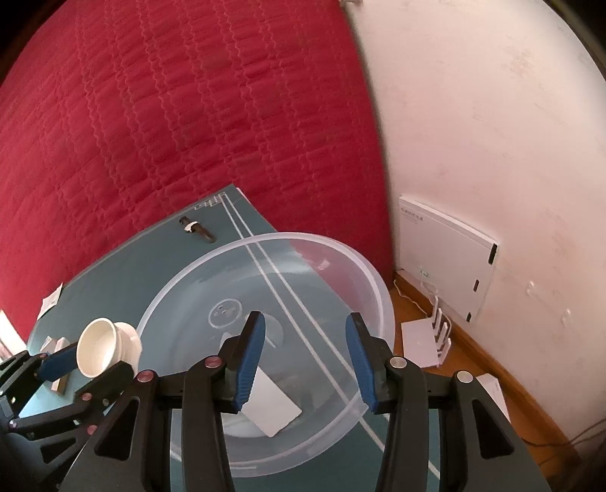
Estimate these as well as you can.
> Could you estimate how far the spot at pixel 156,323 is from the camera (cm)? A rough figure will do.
About 19 cm.
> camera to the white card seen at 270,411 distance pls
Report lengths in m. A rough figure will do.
Estimated at 0.13 m.
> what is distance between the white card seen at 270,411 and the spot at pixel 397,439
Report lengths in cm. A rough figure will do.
About 11 cm, straight-line.
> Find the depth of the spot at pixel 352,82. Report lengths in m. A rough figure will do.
The depth is 0.56 m.
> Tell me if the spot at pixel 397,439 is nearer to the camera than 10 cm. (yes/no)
yes
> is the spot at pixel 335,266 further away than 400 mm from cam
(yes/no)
no
